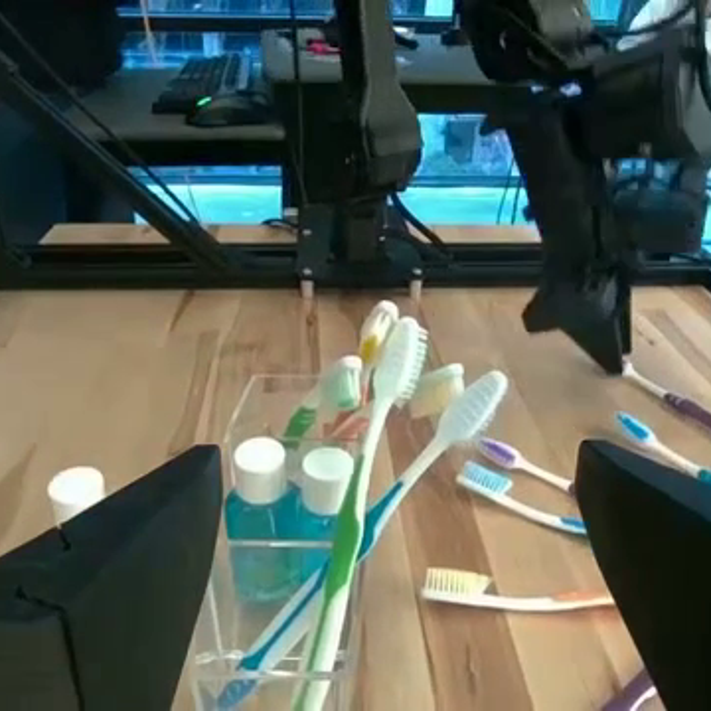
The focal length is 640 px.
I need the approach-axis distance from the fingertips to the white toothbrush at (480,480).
24.8 centimetres.
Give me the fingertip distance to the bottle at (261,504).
18.0 centimetres.
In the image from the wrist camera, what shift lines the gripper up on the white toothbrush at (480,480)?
7.0 centimetres right / 15.6 centimetres down.
